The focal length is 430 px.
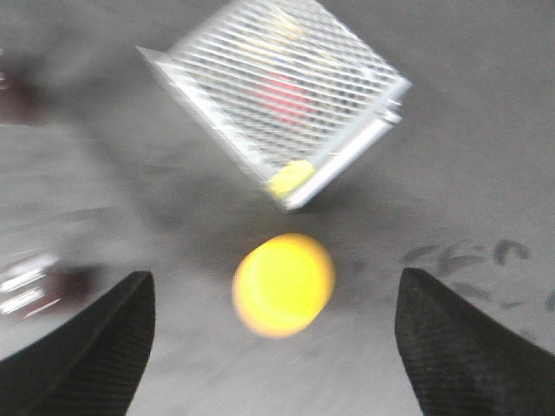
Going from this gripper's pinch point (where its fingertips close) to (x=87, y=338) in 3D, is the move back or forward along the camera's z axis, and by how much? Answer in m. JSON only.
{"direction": "back", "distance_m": 0.038}

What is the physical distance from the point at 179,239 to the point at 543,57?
269 millimetres

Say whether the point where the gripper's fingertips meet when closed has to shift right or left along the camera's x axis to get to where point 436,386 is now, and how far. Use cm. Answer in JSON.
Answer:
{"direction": "right", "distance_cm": 3.5}

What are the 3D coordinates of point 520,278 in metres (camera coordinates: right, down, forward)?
(0.144, 0.051, 0.258)

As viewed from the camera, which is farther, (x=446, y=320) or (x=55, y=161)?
(x=55, y=161)

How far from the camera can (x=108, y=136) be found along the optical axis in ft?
0.90

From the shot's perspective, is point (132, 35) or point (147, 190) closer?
point (147, 190)

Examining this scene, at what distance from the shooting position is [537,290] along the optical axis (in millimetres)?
257

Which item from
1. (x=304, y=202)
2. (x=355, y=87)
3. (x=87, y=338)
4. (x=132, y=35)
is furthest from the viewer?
(x=132, y=35)

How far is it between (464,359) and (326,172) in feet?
0.61

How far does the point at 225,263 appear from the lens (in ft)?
0.84

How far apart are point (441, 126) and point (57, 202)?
0.806ft

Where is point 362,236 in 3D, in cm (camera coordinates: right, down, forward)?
(5.1, 2.6, 26.2)

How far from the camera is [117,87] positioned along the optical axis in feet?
0.93

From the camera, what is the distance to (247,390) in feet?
0.79

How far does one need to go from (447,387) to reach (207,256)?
0.18m

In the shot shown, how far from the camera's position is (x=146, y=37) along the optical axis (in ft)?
0.95

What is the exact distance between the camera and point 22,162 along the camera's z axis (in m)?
0.27

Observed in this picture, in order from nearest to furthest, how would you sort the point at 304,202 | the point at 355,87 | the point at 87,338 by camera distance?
the point at 87,338 → the point at 355,87 → the point at 304,202

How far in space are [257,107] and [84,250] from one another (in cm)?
13.3

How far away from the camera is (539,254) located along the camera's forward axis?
10.30 inches

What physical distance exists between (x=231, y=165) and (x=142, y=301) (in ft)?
0.56

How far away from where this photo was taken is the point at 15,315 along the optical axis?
246 millimetres

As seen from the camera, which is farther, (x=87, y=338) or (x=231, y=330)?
(x=231, y=330)

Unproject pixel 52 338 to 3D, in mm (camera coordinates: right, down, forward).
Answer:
(-43, 28, 82)

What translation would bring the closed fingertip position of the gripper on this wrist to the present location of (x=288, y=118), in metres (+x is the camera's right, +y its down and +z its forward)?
(0.006, -0.072, 0.118)

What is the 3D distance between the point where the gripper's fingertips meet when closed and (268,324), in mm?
65
